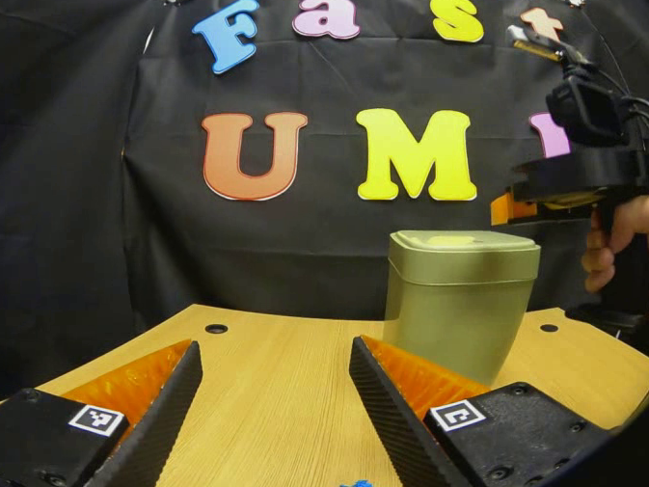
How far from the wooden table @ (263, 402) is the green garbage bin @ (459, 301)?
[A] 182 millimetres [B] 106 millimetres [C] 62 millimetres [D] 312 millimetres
D
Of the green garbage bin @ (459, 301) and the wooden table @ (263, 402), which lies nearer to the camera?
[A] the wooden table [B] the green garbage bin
B
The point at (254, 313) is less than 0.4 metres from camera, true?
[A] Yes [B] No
B
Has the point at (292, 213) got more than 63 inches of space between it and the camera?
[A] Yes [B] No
B
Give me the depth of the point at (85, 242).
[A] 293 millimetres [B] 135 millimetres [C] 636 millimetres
C
